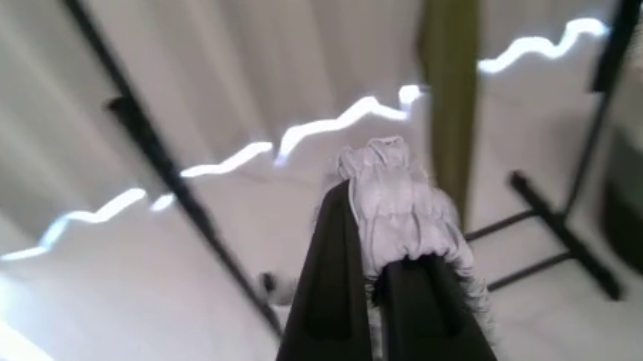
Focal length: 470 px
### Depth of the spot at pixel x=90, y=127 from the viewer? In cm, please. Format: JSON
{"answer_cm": 126}

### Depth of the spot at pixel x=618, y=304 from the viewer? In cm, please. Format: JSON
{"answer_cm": 98}

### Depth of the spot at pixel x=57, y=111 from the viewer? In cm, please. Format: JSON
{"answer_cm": 121}

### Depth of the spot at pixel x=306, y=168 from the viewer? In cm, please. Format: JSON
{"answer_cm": 144}

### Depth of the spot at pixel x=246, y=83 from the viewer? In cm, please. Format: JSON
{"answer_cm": 134}

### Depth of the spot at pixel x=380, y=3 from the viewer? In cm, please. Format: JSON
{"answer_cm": 130}

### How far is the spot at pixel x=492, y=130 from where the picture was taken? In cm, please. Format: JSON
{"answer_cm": 140}

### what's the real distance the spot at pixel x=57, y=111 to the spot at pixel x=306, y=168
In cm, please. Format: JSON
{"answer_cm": 69}

